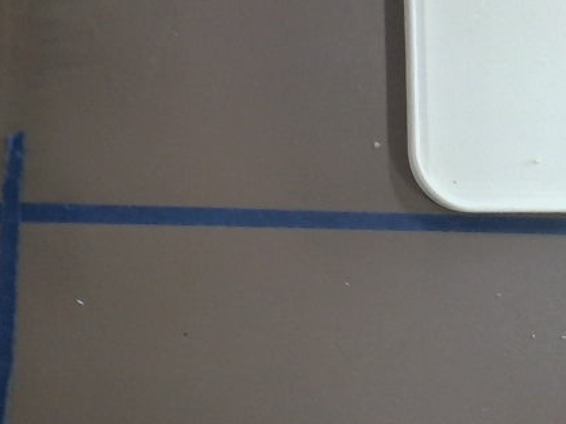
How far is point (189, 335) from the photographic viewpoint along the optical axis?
0.312m

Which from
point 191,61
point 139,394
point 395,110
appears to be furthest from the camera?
point 395,110

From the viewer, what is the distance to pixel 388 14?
360mm

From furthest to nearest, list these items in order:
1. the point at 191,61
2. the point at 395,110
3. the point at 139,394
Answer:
the point at 395,110, the point at 191,61, the point at 139,394

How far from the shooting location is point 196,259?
31.8cm

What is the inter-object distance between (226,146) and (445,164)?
122mm

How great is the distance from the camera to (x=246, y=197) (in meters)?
0.328

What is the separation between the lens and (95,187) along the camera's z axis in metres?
0.311

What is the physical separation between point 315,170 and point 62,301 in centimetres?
14.5

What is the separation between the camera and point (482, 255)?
0.355 m

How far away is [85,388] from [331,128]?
0.604 feet

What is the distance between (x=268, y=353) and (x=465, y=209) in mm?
131

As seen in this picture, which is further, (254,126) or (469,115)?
(469,115)

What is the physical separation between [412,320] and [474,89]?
5.33 inches

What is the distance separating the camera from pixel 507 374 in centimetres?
35.0

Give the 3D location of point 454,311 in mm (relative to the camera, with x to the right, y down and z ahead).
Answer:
(95, 55, 347)

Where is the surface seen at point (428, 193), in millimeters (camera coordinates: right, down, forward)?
(79, -10, 345)

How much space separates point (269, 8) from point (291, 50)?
2.5 centimetres

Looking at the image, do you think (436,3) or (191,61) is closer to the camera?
(191,61)

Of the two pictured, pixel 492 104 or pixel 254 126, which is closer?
pixel 254 126

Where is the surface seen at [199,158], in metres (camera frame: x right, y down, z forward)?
(-0.043, -0.027, 0.325)

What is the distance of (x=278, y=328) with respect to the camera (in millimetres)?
323

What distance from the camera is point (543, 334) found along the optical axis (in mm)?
358
